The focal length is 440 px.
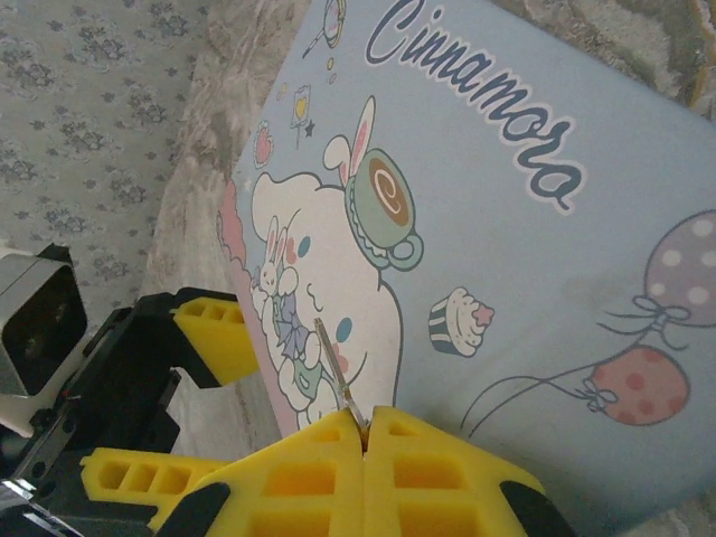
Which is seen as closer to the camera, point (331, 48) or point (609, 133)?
point (609, 133)

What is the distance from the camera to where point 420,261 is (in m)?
0.101

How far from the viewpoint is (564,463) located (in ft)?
0.234

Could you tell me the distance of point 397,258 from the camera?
107mm

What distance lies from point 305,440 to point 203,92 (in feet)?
1.661

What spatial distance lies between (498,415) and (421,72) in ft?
0.268

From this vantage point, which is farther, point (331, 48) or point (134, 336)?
point (134, 336)

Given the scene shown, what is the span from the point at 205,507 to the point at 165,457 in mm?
130

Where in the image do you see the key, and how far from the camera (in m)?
[336, 369], 0.117 m

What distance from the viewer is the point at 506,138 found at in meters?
0.087

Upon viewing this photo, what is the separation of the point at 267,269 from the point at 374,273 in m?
0.059

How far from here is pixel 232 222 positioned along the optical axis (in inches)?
7.44

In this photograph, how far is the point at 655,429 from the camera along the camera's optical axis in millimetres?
62

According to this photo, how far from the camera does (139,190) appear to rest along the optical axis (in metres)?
0.615

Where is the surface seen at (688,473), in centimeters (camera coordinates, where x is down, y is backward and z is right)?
(2.8, -5.9, 4.5)

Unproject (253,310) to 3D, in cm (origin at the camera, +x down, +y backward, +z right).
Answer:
(1.6, -16.4, -4.0)

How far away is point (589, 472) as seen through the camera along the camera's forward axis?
0.068 m

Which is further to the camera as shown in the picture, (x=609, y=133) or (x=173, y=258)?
(x=173, y=258)
